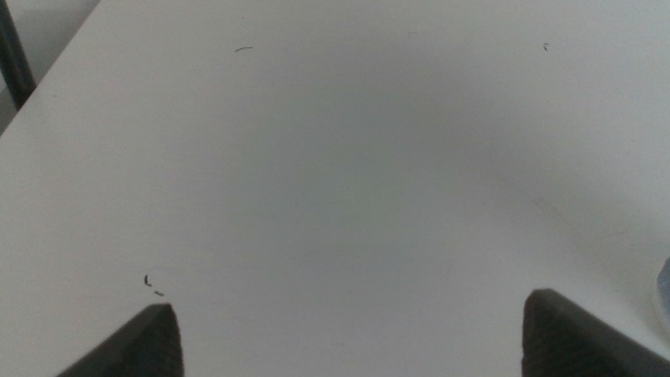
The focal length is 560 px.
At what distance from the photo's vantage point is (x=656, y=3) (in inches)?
22.69

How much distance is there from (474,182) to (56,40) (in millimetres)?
515

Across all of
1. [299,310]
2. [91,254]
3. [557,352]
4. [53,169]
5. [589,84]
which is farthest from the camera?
[589,84]

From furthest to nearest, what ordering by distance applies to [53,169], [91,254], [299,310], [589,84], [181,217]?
[589,84] → [53,169] → [181,217] → [91,254] → [299,310]

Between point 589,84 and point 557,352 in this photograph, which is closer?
point 557,352

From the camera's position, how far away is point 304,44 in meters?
0.490

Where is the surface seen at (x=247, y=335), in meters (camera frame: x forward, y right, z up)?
(0.256, -0.040, -0.067)

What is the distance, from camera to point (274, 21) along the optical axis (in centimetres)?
52.6

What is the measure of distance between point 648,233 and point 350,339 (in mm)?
182

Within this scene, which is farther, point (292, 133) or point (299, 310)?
point (292, 133)

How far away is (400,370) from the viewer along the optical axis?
244mm

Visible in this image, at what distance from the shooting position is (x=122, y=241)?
302 millimetres

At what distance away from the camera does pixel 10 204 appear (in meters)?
0.323

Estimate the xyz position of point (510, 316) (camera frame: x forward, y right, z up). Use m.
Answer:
(0.268, 0.084, -0.061)

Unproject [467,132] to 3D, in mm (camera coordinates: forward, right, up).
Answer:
(388, 91, 39)

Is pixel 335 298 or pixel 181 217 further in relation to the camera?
pixel 181 217

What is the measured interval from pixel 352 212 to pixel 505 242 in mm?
86

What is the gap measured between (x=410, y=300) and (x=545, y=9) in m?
0.405

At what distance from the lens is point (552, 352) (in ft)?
0.339

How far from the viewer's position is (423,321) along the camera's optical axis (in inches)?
10.40

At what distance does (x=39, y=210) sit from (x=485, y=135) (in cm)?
28.3

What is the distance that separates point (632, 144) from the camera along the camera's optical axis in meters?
0.380

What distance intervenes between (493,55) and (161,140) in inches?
11.10
